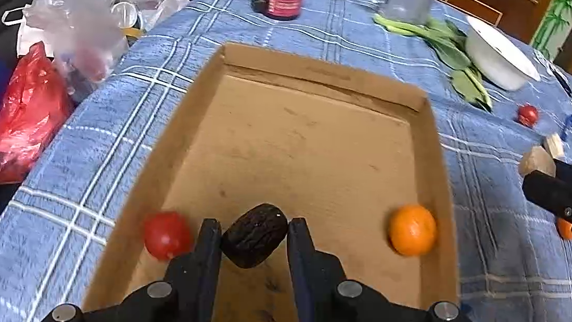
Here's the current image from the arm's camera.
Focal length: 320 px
Sanity check: how long is the dark wrinkled fruit @ (260,229) really? Reply in plain English.
Answer: It's 2.7 cm long.
How wide is the dark wrinkled fruit @ (260,229), for grasping purposes? Reply in plain English.
Answer: My estimate is 1.8 cm.
Range to the dark wrinkled fruit @ (260,229)? Reply in plain English.
Answer: It's about 11.5 cm away.
What's the distance to the cardboard tray @ (335,144) from the camera position? Reply in plain English.
Answer: Approximately 26.8 cm.
how far is it the cardboard tray @ (335,144) to the orange fruit @ (413,231)
Reply in plain English.
Answer: About 10.4 cm, straight-line.
